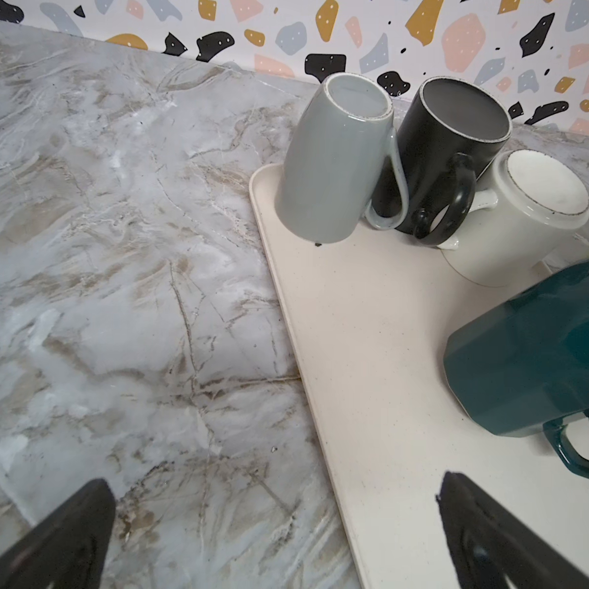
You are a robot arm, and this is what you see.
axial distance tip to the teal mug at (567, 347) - 84 millimeters
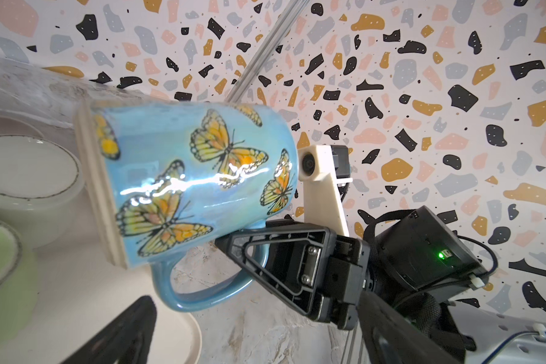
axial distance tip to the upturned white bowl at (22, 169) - 106 millimeters
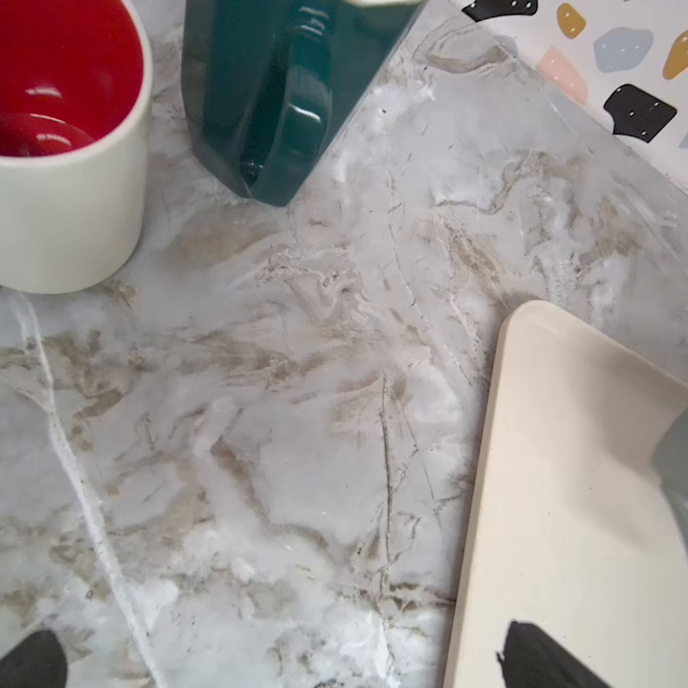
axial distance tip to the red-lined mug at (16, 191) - 77 millimeters
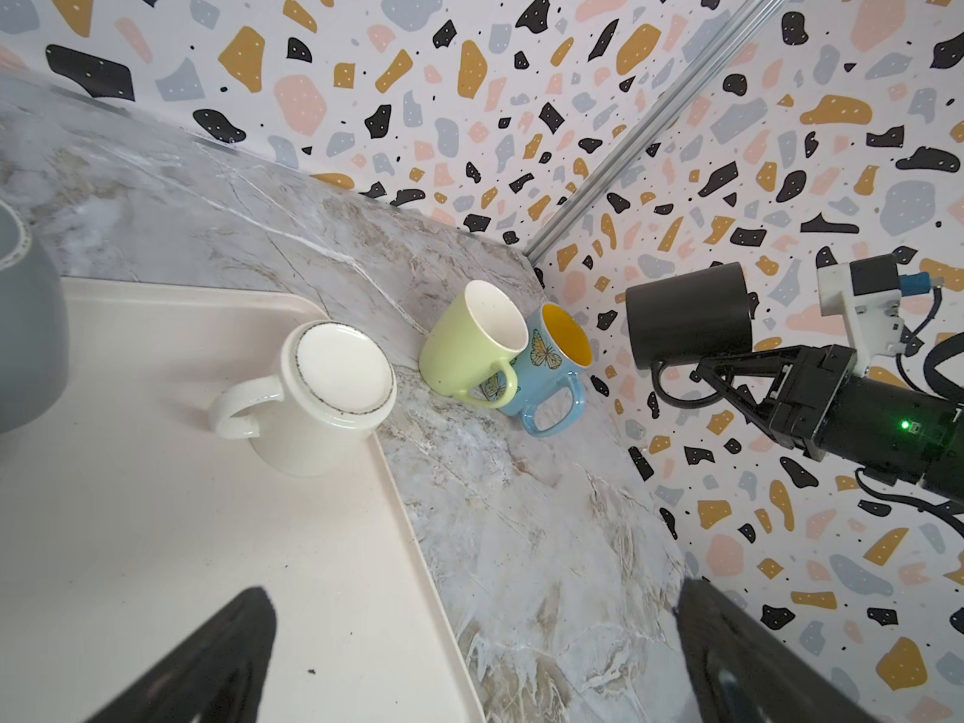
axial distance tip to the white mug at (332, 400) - 159 millimeters
